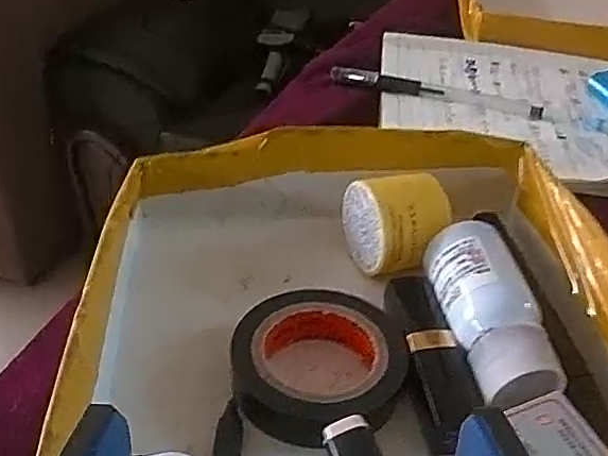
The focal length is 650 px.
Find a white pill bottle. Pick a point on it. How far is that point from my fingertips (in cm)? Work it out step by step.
Where the fingertips would meet: at (292, 413), depth ≈ 13.1 cm
White pill bottle: at (483, 291), depth ≈ 22.3 cm
Ahead = object depth - fingertip depth = 22.3 - 13.1 = 9.2 cm
Right of the fingertips ≈ 6.7 cm
Down from the fingertips ≈ -1.8 cm
Straight-line distance = sqrt(ahead^2 + right^2 + down^2) = sqrt(9.2^2 + 6.7^2 + (-1.8)^2) = 11.5 cm
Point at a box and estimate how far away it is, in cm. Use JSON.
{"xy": [589, 3], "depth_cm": 61.8}
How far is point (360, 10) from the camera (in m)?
1.51
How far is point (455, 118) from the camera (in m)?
0.40
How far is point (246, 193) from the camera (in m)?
0.29
